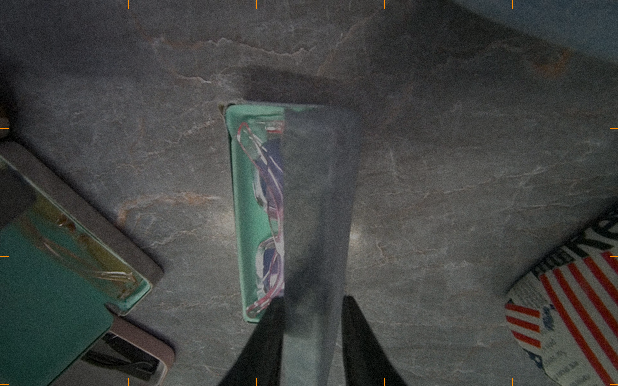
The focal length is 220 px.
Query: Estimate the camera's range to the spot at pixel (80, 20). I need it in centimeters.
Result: 13.9
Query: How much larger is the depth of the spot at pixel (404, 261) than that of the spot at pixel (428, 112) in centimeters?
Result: 3.6
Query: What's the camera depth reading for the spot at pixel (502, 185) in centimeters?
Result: 14.0
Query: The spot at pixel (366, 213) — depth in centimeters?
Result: 15.9
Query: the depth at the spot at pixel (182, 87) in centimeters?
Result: 14.5
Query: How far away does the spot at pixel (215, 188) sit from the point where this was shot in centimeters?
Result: 16.8
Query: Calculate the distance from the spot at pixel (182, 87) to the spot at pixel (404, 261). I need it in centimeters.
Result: 19.8
